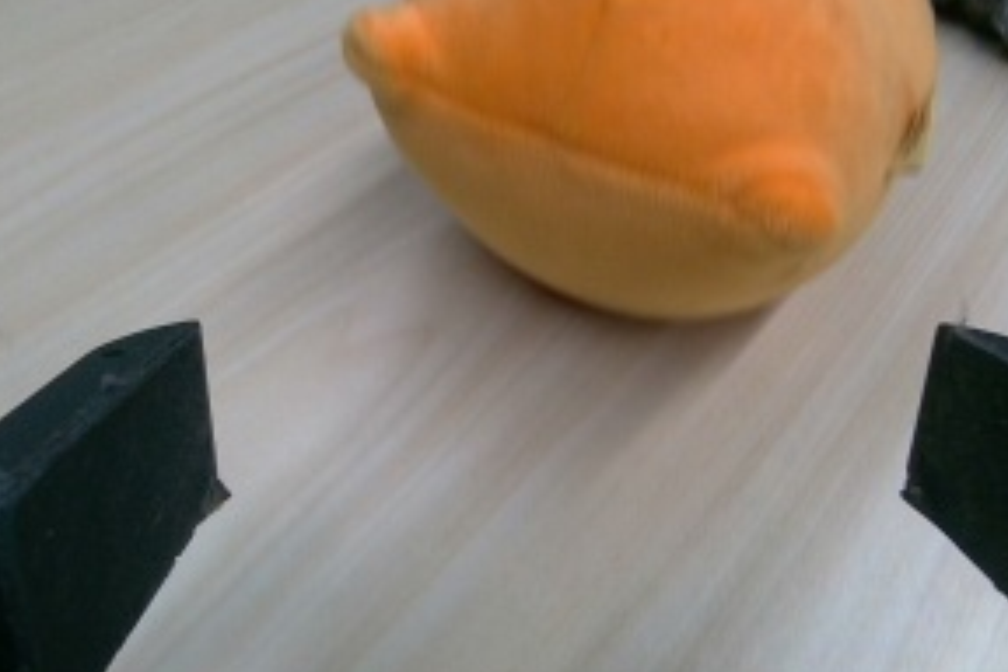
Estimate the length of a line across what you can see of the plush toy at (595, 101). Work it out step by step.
True size ≈ 12.0 cm
Endpoints: (376, 101), (929, 101)
Size in pixels = 929 - 376 = 553 px
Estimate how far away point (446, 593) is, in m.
0.163
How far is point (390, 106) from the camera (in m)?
0.162
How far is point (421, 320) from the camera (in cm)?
21.1
